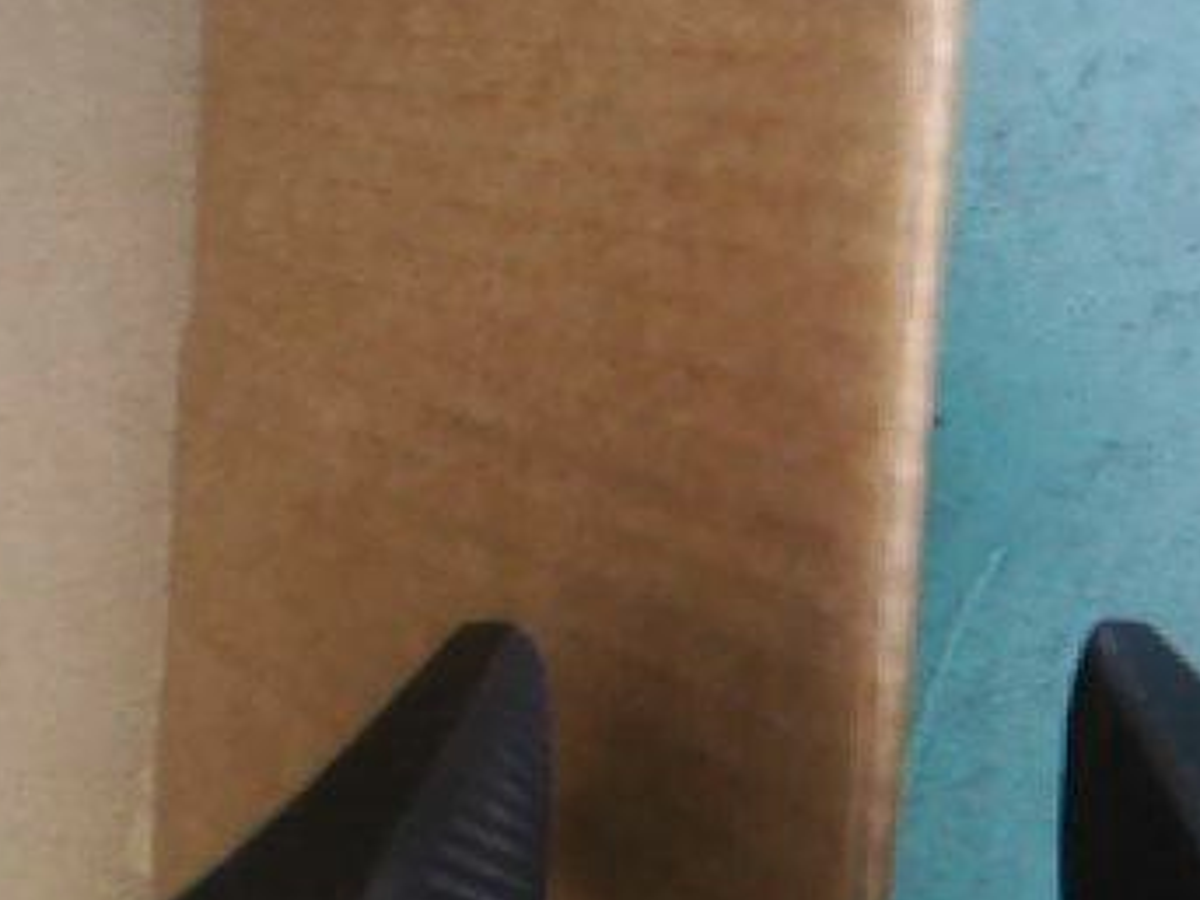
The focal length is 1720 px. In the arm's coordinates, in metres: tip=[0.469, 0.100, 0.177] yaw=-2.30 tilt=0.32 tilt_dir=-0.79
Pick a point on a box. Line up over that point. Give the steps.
Box: pixel (306, 197)
Going straight down, the gripper lands at: (799, 747)
Gap right in the image ≈ -0.047 m
Gap up in the image ≈ 0.038 m
Image right, in the arm's axes = (cos(yaw), sin(yaw)) = (cos(-2.30), sin(-2.30)) = (-0.666, -0.746)
Image up, in the arm's axes = (-sin(yaw), cos(yaw)) = (0.746, -0.666)
Move = gap right × image right + gap up × image up = -0.047 × (-0.666, -0.746) + 0.038 × (0.746, -0.666) = (0.060, 0.010) m
Target = tip + move = (0.469, 0.100) + (0.060, 0.010) = (0.529, 0.110) m
Distance to move = √(0.060² + 0.010²) = 0.061 m
Lined up already (within 0.02 m)? 0.061 ≥ 0.02, so no
